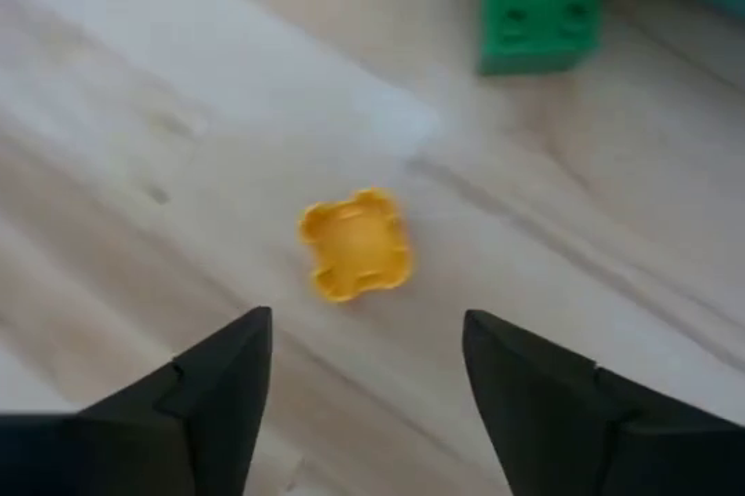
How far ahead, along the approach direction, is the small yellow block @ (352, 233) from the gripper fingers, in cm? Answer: About 4.5 centimetres along the axis.
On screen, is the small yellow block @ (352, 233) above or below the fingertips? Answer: In the image, the small yellow block @ (352, 233) is above the fingertips.
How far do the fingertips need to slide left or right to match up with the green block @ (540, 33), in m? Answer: That's 0.052 metres to the right.
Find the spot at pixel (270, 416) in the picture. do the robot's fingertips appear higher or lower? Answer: In the picture, the robot's fingertips appear higher than the spot at pixel (270, 416).
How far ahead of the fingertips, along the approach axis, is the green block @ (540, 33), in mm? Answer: That'd be 50 millimetres.
